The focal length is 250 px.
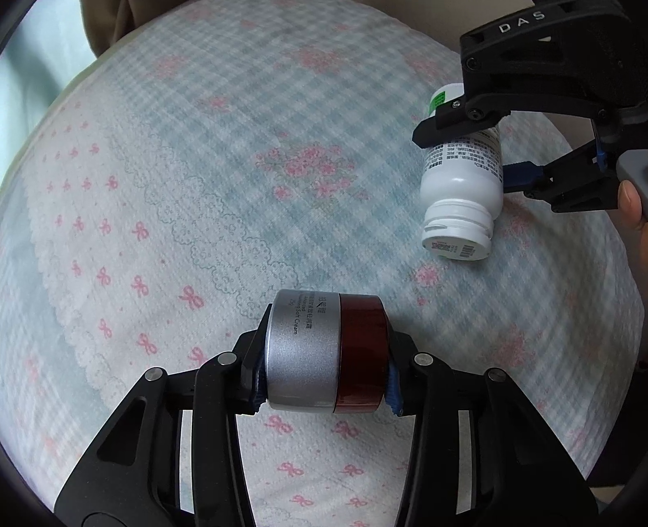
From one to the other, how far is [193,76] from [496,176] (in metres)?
0.229

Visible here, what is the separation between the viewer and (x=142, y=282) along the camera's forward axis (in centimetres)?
12.4

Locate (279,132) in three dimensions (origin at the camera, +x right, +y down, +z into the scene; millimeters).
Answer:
(-28, -81, 142)

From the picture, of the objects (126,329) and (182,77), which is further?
(182,77)

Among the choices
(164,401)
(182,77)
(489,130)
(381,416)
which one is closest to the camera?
(164,401)

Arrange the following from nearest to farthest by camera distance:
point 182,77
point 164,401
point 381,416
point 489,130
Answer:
point 164,401
point 489,130
point 381,416
point 182,77

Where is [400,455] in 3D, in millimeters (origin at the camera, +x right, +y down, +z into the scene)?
(47, 123, 121)

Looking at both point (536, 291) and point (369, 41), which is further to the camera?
point (369, 41)

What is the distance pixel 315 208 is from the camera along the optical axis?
0.137m

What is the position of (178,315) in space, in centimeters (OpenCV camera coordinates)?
(-8.2, 3.0, 12.4)

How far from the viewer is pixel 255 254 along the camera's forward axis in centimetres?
13.2

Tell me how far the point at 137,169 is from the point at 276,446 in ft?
0.658

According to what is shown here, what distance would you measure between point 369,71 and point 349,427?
24.7cm

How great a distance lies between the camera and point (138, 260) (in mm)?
126

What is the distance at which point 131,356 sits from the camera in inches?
4.61

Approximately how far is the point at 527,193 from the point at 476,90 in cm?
8.8

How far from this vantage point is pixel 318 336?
8.3 centimetres

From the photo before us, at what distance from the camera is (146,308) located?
0.402ft

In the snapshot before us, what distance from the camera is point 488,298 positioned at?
135mm

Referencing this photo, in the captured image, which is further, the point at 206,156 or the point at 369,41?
the point at 369,41

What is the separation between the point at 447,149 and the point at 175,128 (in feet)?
0.574

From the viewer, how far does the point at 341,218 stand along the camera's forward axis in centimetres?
13.7
